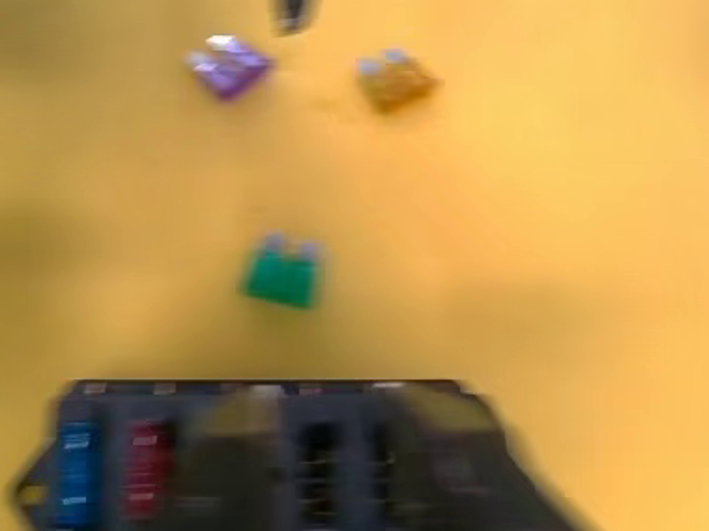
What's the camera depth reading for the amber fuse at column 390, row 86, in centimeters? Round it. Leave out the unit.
21
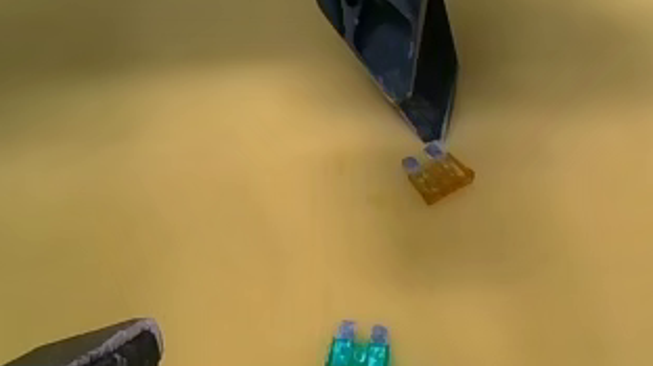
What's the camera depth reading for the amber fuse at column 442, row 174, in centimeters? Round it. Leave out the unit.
26
